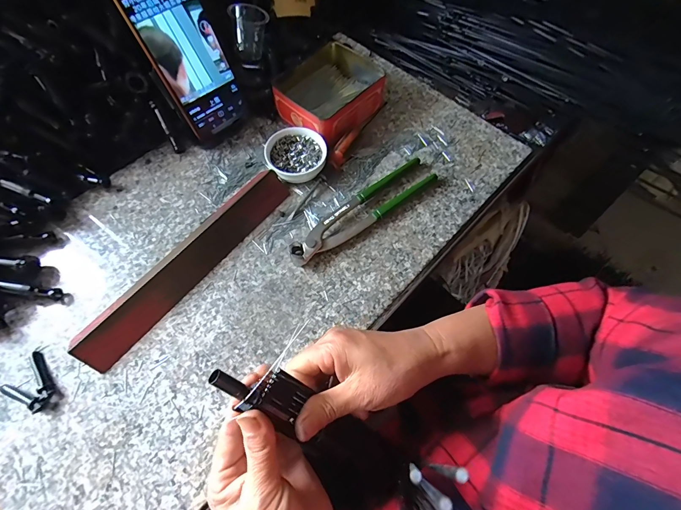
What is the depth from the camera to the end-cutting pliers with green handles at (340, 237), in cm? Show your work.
Opposite edges: (290, 254), (419, 163)
Actual size across the line of sight: about 18.2 cm
Size in pixels = sqrt((419 - 290)^2 + (254 - 163)^2) = 158 px
Focal length: about 340 px
Distance from the camera = focal length * actual size / size in pixels = 340 * 18.2 / 158 = 39.2 cm
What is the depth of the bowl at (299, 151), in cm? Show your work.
Opposite edges: (263, 155), (327, 155)
Actual size across the line of sight: about 7.7 cm
Size in pixels = 327 - 263 = 64 px
Distance from the camera = focal length * actual size / size in pixels = 340 * 7.7 / 64 = 40.9 cm
